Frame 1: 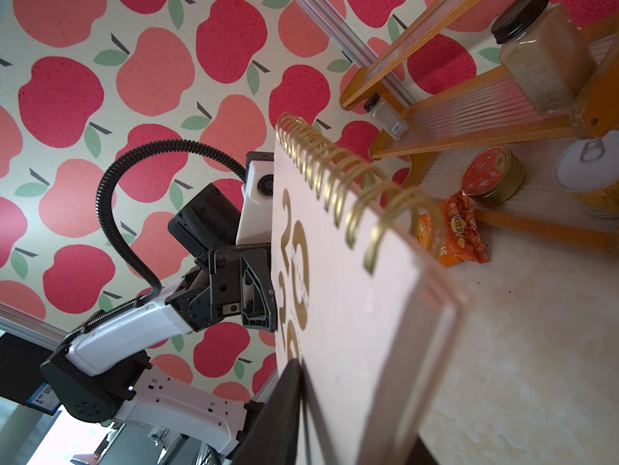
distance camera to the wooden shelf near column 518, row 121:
0.290 metres
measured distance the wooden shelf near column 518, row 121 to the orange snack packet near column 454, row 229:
0.187 metres
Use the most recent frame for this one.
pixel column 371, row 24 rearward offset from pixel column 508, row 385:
0.290 metres
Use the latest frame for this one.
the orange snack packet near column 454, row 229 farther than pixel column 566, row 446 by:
0.201 metres
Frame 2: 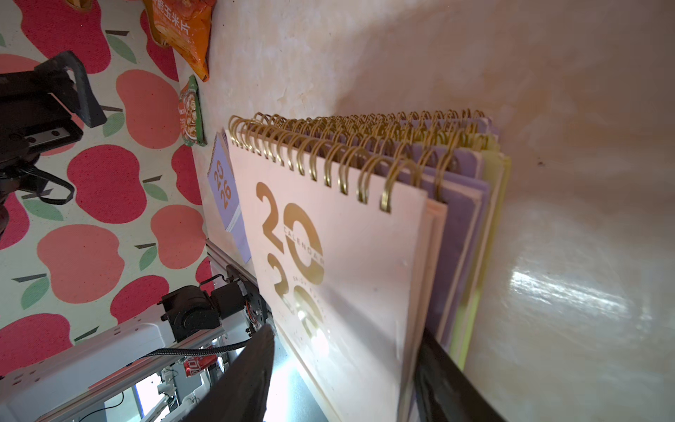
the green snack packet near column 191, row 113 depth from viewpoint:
0.544 metres
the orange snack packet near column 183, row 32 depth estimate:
0.398 metres
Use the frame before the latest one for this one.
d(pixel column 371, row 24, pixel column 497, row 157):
0.407 metres
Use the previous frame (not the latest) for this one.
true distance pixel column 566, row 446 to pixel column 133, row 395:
0.553 metres
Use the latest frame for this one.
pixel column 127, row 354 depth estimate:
0.366 metres
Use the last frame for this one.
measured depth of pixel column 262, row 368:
0.087 metres
